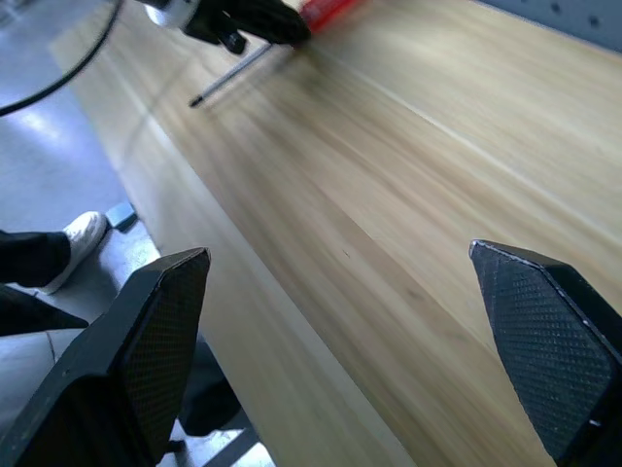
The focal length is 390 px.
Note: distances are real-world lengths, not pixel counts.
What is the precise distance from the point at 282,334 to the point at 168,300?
0.451ft

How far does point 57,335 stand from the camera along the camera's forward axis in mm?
361

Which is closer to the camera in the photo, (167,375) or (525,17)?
(167,375)

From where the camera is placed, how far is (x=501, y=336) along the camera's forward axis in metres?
0.09

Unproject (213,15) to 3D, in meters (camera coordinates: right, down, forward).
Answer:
(-0.071, -0.156, 0.271)

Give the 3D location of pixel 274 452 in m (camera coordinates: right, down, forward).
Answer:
(-0.017, 0.106, 0.179)

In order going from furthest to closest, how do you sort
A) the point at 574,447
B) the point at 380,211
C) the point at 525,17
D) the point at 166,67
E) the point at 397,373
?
the point at 166,67
the point at 525,17
the point at 380,211
the point at 397,373
the point at 574,447

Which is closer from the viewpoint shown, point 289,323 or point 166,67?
point 289,323

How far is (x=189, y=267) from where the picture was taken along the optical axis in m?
0.08

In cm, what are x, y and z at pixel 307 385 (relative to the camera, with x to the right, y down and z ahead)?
(-0.2, 7.7, 18.7)

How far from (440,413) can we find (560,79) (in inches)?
7.95

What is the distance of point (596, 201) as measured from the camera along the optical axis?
18.5cm

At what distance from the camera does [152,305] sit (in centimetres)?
6.7

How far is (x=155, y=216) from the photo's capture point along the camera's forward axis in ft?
0.88

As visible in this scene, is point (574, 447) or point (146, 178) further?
point (146, 178)

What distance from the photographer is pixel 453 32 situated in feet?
0.88

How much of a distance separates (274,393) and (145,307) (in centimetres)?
14.3

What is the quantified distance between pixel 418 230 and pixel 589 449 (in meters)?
0.15

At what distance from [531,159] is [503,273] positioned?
14.8cm

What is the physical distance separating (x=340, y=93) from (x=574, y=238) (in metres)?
0.17

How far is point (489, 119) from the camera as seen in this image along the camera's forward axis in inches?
8.82

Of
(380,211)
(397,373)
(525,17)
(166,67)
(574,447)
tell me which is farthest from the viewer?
(166,67)

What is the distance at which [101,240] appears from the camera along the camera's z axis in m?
1.27
